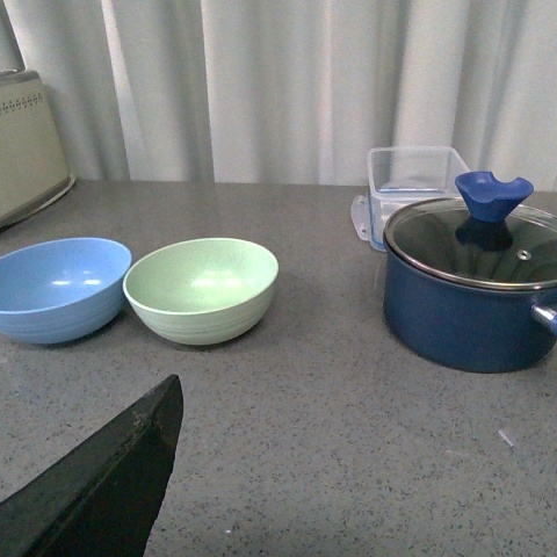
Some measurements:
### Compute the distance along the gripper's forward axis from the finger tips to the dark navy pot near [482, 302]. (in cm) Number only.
20.8

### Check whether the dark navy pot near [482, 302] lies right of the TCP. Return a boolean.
True

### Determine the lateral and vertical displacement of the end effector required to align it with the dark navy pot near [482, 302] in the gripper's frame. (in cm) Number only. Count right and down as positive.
[10.5, 11.0]

